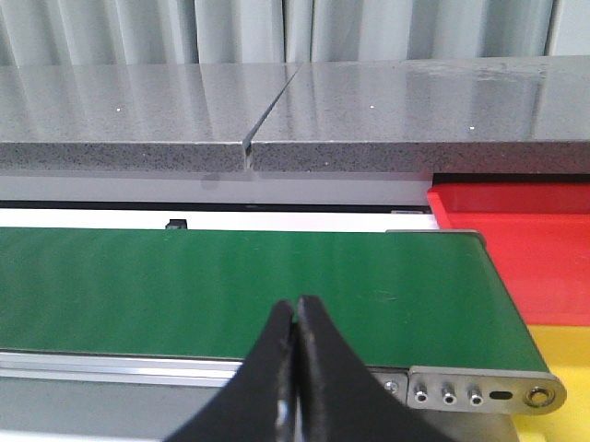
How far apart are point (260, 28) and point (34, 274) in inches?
34.16

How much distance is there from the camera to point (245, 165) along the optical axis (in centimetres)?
54.7

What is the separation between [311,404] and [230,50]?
45.45 inches

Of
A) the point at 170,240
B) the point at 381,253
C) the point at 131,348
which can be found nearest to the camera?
the point at 131,348

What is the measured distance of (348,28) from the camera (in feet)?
3.538

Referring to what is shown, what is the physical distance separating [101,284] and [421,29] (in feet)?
3.269

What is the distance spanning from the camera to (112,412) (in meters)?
0.290

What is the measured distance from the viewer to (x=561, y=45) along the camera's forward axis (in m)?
1.000

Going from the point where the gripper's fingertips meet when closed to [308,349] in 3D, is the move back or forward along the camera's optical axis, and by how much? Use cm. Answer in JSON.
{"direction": "back", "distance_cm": 2.9}

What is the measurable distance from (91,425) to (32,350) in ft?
0.214

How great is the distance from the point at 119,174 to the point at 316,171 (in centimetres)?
25.5

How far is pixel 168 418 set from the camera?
0.288 metres

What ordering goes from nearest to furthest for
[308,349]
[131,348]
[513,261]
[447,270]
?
[308,349], [131,348], [447,270], [513,261]

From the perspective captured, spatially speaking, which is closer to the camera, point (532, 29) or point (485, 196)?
point (485, 196)

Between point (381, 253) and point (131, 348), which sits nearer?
point (131, 348)

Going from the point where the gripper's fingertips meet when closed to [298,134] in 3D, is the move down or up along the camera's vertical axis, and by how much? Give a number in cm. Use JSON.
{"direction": "up", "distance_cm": 12.5}

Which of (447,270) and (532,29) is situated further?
(532,29)

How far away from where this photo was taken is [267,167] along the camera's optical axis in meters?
0.547

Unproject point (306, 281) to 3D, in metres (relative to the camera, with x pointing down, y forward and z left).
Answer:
(0.051, 0.326, -0.010)

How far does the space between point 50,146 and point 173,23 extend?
2.100 feet

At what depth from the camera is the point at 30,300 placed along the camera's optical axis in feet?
1.048

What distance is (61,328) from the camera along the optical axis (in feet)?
0.960

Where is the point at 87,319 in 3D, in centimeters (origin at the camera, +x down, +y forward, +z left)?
(7.1, 29.8, 13.4)

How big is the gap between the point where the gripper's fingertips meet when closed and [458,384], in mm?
169

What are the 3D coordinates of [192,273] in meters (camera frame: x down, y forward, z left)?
(0.047, 0.339, 0.075)

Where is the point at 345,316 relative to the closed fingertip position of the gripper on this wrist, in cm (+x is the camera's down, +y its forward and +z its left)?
(3.6, 17.5, -3.1)

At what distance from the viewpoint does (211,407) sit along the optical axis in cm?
6.9
